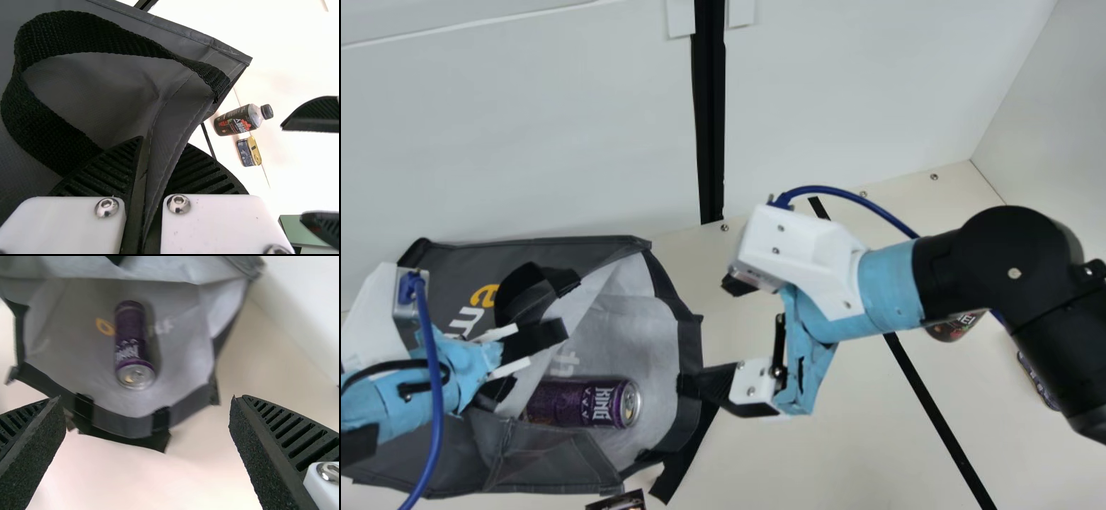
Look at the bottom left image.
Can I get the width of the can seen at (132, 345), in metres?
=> 0.047
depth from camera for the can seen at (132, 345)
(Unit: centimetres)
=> 34.0
